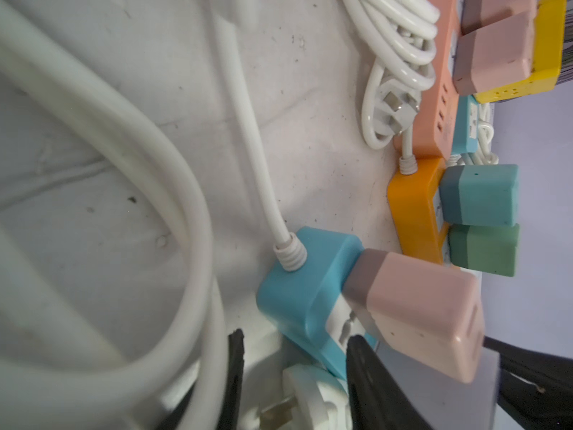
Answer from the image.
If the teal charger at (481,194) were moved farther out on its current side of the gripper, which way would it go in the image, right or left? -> right
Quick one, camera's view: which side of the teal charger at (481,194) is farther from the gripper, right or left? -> right
